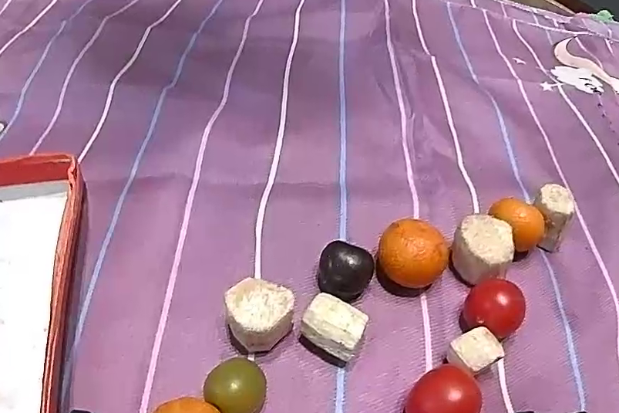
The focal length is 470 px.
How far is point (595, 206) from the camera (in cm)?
29.5
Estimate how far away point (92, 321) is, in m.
0.221
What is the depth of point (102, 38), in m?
0.343
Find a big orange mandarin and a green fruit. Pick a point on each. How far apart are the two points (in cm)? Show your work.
Big orange mandarin: pixel (414, 254), depth ≈ 22.8 cm
Green fruit: pixel (234, 386), depth ≈ 19.3 cm
Difference in the image plane ≈ 10.1 cm
Depth difference = 22.8 − 19.3 = 3.5 cm
Distance = √(difference in the image plane² + depth difference²) = √(10.1² + 3.5²) = 10.7 cm
